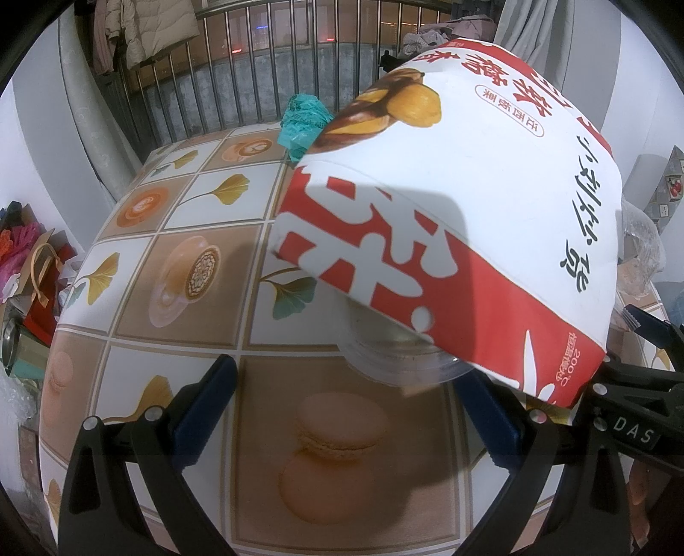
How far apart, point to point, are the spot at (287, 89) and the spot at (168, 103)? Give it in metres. 1.08 m.
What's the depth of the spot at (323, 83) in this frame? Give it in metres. 1.61 m.
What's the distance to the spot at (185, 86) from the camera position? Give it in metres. 1.41 m.
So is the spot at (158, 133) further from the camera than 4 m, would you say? No.
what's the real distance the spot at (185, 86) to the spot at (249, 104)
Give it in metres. 0.63 m.
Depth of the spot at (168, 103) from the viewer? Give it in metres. 1.50 m.
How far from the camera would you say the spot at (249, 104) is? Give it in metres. 1.69 m.
